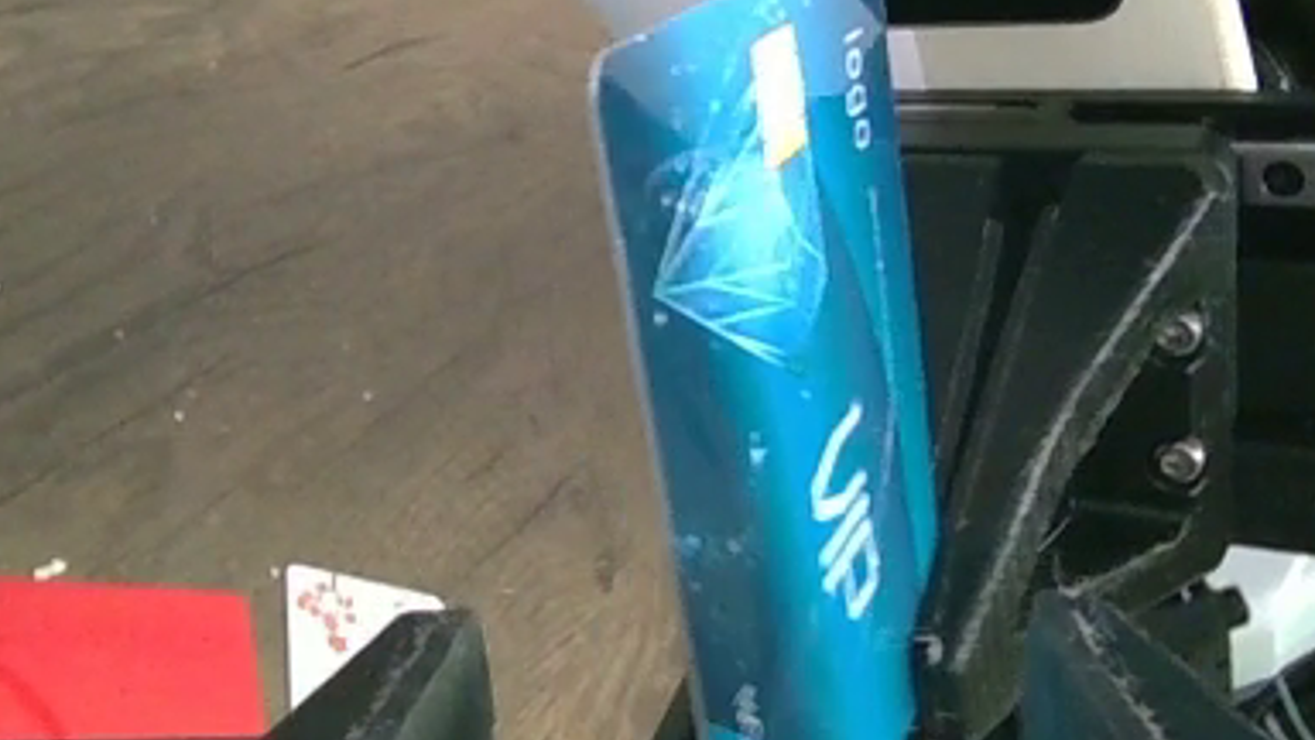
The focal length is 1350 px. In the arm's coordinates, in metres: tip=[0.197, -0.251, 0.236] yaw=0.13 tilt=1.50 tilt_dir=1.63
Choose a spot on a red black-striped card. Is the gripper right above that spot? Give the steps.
Red black-striped card: pixel (70, 693)
Spot straight below the gripper: below the picture
Error right in the picture ≈ 0.019 m
Error up in the picture ≈ 0.133 m
Picture right, in the arm's axes = (cos(yaw), sin(yaw)) = (cos(0.13), sin(0.13)) = (0.992, 0.130)
Picture up, in the arm's axes = (-sin(yaw), cos(yaw)) = (-0.130, 0.992)
Move = error right * picture right + error up * picture up = 0.019 * (0.992, 0.130) + 0.133 * (-0.130, 0.992) = (0.002, 0.134) m
Target = tip + move = (0.197, -0.251) + (0.002, 0.134) = (0.199, -0.117) m
Distance to move = sqrt(0.002^2 + 0.134^2) = 0.134 m
Lined up (within 0.02 m)? 0.134 >= 0.02, so no
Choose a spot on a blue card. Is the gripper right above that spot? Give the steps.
Blue card: pixel (789, 495)
Spot straight below the gripper: below the picture
Error right in the picture ≈ 0.004 m
Error up in the picture ≈ 0.022 m
Picture right, in the arm's axes = (cos(yaw), sin(yaw)) = (cos(0.13), sin(0.13)) = (0.992, 0.130)
Picture up, in the arm's axes = (-sin(yaw), cos(yaw)) = (-0.130, 0.992)
Move = error right * picture right + error up * picture up = 0.004 * (0.992, 0.130) + 0.022 * (-0.130, 0.992) = (0.001, 0.022) m
Target = tip + move = (0.197, -0.251) + (0.001, 0.022) = (0.198, -0.229) m
Distance to move = sqrt(0.001^2 + 0.022^2) = 0.022 m
Lined up (within 0.02 m)? 0.022 >= 0.02, so no
